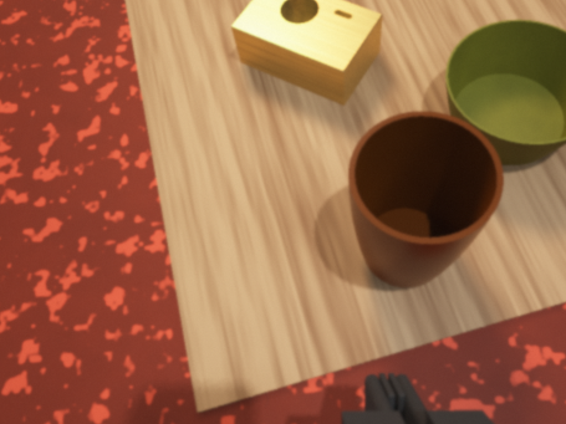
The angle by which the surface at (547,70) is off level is 73°.
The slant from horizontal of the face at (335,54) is 0°.
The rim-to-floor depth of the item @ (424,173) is 0.068 meters.
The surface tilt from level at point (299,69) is 90°.
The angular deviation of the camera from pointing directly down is 27°.
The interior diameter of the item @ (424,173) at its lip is 0.052 meters.
